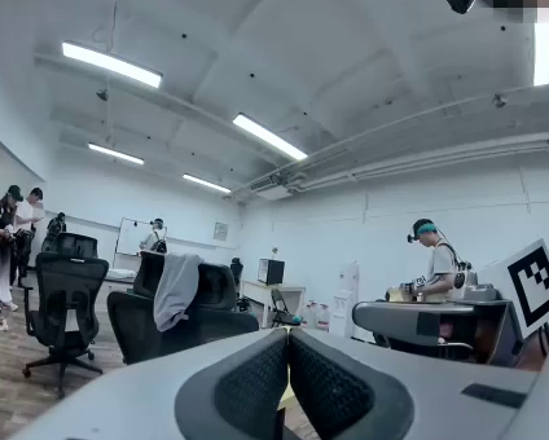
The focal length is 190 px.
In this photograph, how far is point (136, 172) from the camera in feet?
15.09

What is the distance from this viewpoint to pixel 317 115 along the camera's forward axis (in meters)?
3.09

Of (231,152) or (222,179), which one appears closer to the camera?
(231,152)

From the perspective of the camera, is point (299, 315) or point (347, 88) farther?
point (299, 315)

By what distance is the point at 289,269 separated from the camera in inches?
171.95

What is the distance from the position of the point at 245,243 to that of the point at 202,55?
4913mm

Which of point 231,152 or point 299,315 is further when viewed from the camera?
point 231,152

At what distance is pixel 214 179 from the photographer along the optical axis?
5.22 m

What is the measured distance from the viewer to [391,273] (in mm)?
2712

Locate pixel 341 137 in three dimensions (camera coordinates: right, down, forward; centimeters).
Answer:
(122.4, -154.1, 338.1)

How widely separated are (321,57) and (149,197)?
5035 mm

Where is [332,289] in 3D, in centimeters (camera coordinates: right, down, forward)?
(107.5, 129.7, 342.5)

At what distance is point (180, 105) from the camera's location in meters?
3.12

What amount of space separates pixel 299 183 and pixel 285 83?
1983mm

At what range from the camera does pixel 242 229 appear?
252.88 inches

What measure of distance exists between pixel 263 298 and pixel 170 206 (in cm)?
361.9

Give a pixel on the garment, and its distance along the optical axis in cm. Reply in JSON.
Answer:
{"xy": [176, 287], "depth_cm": 44.2}

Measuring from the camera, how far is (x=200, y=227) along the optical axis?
5.67 m
